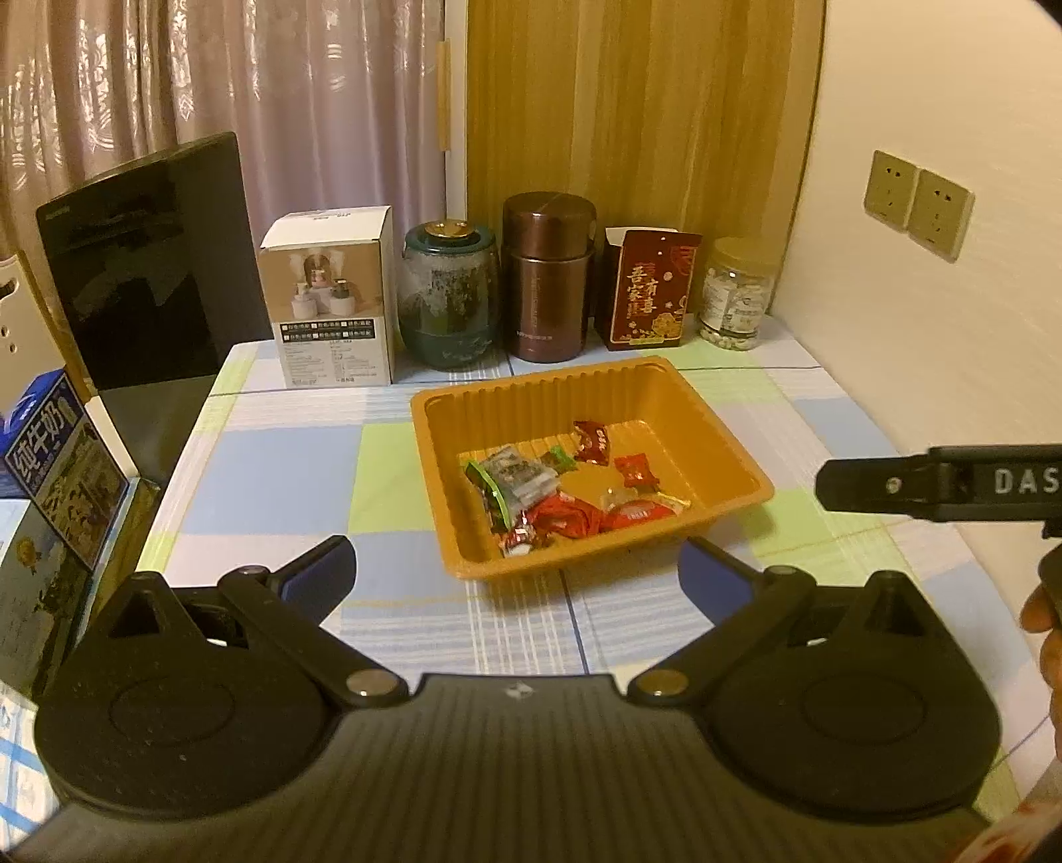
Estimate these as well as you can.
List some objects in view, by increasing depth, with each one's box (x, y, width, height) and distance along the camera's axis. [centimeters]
red candy wrapper: [496, 513, 45, 45]; 38.7 cm
red candy wrapper: [601, 499, 74, 33]; 40.0 cm
red candy wrapper: [527, 492, 76, 47]; 41.0 cm
clear plastic snack packet: [479, 445, 81, 67]; 42.1 cm
wall power socket: [864, 151, 55, 79]; 44.4 cm
red candy wrapper: [613, 453, 46, 36]; 46.2 cm
white cardboard box: [259, 206, 137, 182]; 48.2 cm
red candy wrapper: [573, 421, 36, 45]; 49.3 cm
orange plastic tray: [412, 357, 362, 222]; 53.5 cm
brown metal thermos: [501, 192, 95, 171]; 53.7 cm
dark green jar: [398, 220, 102, 150]; 54.2 cm
black monitor: [37, 132, 234, 353]; 58.8 cm
clear plastic jar: [698, 238, 79, 112]; 61.3 cm

